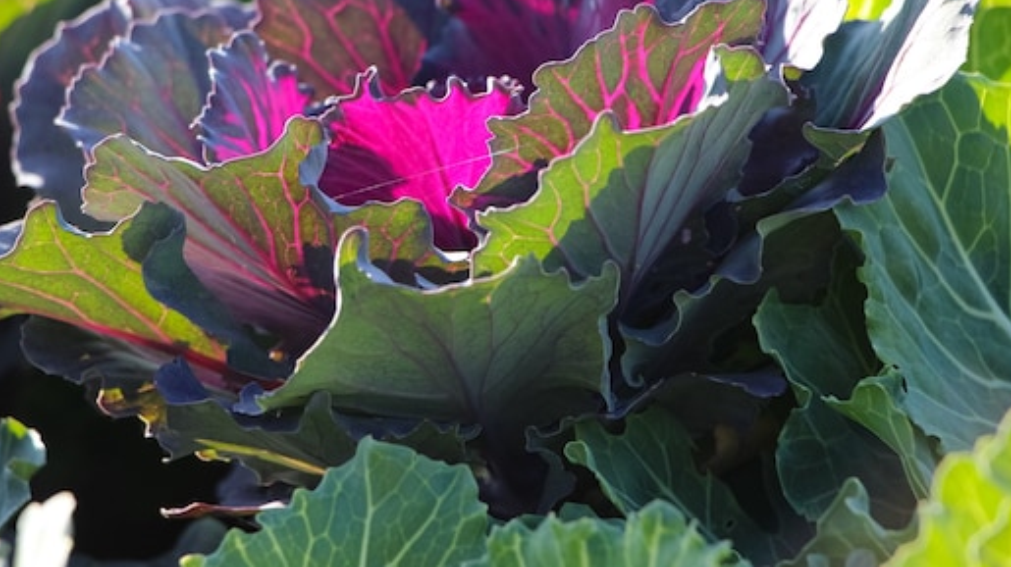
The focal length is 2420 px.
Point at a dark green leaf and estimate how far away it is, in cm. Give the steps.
Pixel: (458, 346)
Edges: (301, 358), (607, 342)
Apparent size = √((607 - 301)² + (358 - 342)²) = 306 px
True size ≈ 7.6 cm
Distance = focal length · true size / apparent size = 2420 · 7.6 / 306 = 60.1 cm
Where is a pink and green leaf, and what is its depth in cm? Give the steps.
Pixel: (258, 224)
Edges: (89, 169), (442, 267)
Apparent size = √((442 - 89)² + (267 - 169)²) = 366 px
True size ≈ 9.4 cm
Distance = focal length · true size / apparent size = 2420 · 9.4 / 366 = 62.2 cm
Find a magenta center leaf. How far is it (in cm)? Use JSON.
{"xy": [536, 0], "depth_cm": 68.4}
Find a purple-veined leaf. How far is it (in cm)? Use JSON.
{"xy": [44, 281], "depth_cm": 61.8}
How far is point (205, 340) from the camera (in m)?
0.65
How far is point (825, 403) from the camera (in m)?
0.63
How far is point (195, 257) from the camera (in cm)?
63.7
